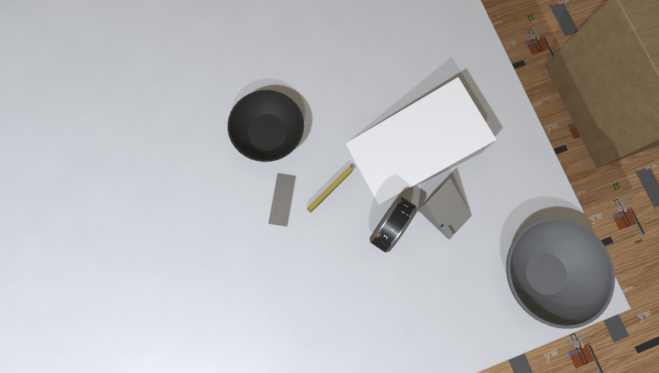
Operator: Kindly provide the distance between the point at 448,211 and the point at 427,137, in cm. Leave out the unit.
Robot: 12
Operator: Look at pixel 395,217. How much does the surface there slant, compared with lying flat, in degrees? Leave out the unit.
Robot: 1
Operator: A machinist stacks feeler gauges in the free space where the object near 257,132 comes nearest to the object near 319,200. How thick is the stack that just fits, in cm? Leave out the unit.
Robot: 8
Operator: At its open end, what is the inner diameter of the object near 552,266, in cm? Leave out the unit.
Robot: 15
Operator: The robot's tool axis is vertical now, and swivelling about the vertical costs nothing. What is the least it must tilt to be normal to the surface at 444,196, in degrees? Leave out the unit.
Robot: 38
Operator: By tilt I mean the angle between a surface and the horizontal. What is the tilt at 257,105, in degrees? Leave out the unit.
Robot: 49
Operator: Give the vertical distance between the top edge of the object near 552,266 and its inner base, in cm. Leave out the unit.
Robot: 5
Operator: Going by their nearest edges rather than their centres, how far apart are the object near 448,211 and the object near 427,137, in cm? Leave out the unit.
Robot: 2
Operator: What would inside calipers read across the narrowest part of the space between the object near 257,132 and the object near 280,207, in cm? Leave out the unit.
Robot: 3
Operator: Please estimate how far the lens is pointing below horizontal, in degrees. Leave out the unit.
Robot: 76
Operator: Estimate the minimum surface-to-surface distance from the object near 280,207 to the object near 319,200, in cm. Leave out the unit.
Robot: 3
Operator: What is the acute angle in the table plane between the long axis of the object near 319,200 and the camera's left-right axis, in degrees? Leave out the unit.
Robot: 46
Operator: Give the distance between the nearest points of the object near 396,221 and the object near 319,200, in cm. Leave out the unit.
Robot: 8
